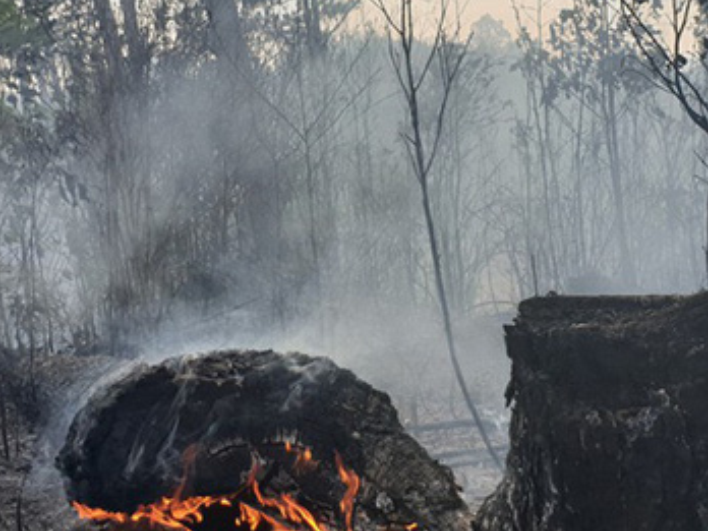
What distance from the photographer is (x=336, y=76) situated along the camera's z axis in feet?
67.9

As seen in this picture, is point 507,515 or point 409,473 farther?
point 409,473

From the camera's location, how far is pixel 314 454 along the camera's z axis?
4821 millimetres

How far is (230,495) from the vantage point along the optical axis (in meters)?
4.69

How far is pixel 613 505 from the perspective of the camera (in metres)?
2.89

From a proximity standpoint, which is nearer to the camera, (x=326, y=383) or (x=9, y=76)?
(x=326, y=383)

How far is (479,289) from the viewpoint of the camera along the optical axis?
1528 inches

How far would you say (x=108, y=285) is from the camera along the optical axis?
435 inches

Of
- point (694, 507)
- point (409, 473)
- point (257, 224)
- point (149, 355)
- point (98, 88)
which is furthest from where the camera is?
point (257, 224)

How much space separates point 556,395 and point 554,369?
0.09m

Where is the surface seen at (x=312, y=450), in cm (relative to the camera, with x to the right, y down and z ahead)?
(-21, 92, 483)

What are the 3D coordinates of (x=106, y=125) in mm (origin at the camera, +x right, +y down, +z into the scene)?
(-2969, -1681, 11782)

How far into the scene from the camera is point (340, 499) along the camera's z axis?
4.68m

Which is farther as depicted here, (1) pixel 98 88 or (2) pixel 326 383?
(1) pixel 98 88

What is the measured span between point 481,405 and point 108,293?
5335 mm

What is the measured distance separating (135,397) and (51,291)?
9.23 metres

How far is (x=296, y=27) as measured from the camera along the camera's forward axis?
49.0ft

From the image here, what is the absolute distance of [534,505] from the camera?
3.08m

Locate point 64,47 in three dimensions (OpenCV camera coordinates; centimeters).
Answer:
(-464, -348, 1576)

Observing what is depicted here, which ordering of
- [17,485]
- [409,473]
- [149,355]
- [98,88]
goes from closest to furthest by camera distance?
1. [409,473]
2. [17,485]
3. [149,355]
4. [98,88]

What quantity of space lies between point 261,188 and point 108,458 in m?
8.93

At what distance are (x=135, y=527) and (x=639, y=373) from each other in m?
3.05

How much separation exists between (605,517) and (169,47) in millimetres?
12149
